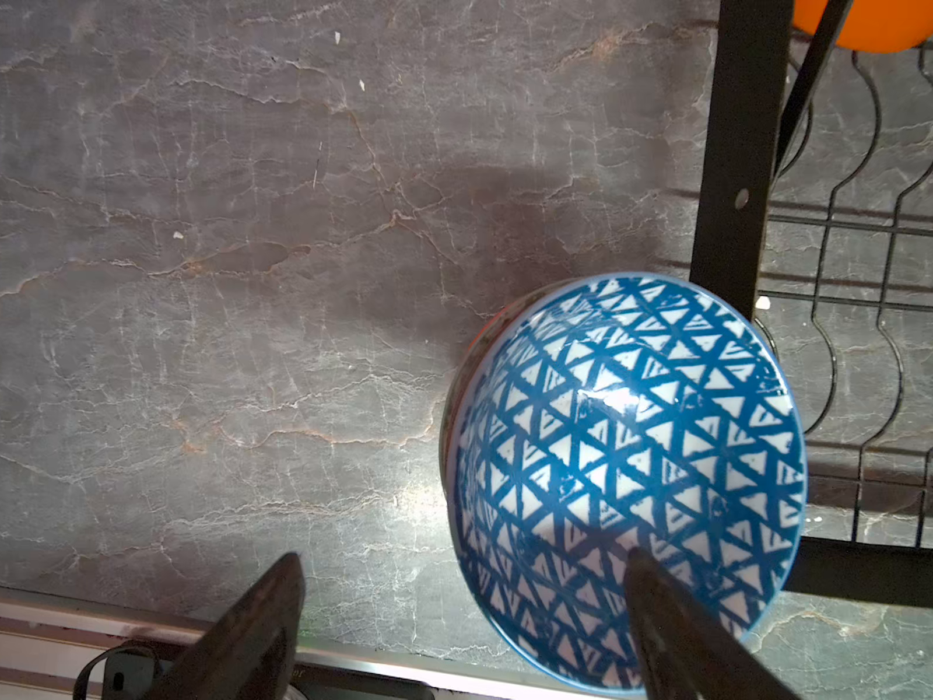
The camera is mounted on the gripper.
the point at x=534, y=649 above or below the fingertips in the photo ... below
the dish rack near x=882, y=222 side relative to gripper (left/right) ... right
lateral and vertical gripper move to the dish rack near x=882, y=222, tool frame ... 9.3 in right, 1.9 in up
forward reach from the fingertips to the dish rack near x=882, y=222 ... 6.5 in
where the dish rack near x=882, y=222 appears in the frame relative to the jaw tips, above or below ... above
